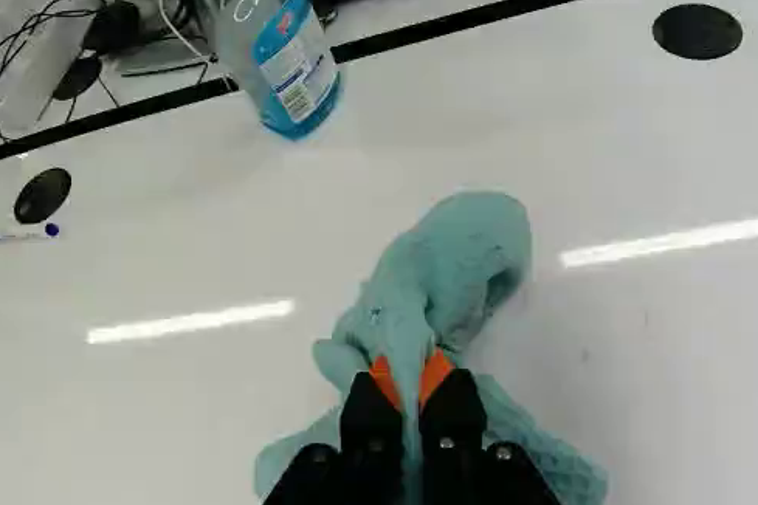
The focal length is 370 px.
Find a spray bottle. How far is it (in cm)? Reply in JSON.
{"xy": [298, 58], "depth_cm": 37.8}
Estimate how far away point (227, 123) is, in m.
0.475
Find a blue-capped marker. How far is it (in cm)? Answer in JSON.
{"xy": [20, 234], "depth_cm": 46.2}
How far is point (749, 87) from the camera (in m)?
0.362
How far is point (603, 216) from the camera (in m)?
0.342
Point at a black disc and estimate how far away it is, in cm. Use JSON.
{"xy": [696, 33], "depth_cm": 39.6}
